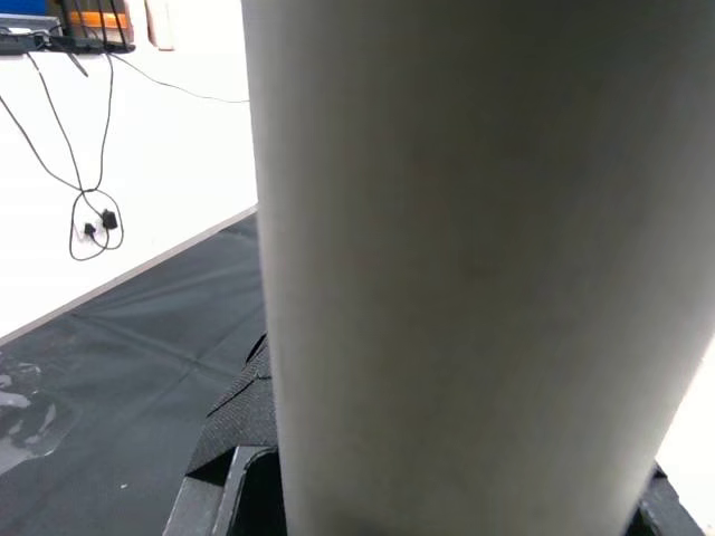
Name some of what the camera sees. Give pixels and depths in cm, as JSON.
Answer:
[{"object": "leg", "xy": [469, 269], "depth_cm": 4.3}]

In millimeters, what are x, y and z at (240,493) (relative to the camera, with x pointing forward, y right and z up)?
(61, -16, -32)

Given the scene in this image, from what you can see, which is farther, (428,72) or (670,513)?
(670,513)

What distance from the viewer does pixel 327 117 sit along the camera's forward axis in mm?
43

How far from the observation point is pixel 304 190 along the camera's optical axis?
0.154ft

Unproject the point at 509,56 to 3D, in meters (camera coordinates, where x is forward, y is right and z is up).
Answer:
(0.036, 0.012, 0.017)

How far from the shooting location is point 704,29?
3.6cm

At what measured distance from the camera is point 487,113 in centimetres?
3.8

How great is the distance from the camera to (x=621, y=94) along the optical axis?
0.037m

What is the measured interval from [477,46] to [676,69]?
1.6cm

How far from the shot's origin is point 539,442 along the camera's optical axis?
0.051 metres

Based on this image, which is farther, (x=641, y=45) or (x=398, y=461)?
(x=398, y=461)

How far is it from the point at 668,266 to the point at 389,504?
0.145 ft

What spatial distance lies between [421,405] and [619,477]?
2.9 centimetres

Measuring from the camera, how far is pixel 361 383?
0.052 meters

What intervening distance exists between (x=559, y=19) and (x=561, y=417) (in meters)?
0.040

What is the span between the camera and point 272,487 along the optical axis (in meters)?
0.066
